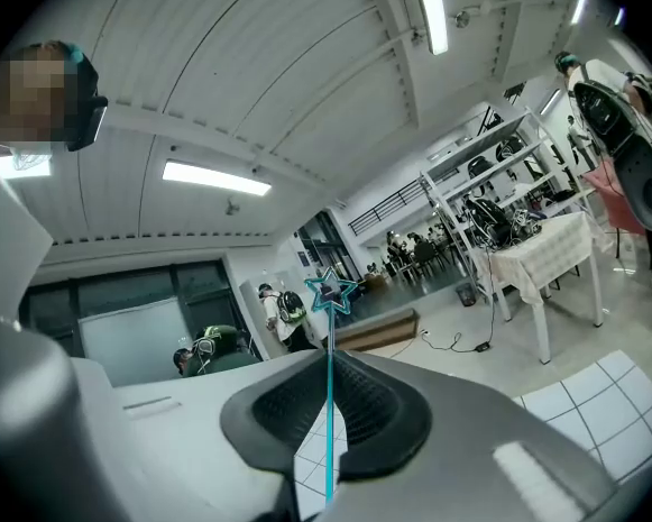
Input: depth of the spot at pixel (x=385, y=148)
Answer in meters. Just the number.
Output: 2.476
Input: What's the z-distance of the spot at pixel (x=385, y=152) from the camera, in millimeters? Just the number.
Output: 2493
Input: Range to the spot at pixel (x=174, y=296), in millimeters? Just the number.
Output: 2218
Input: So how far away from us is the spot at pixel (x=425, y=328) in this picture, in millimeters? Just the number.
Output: 1998
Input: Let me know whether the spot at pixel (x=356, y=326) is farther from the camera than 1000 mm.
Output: Yes
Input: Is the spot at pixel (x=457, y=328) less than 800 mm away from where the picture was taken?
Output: No
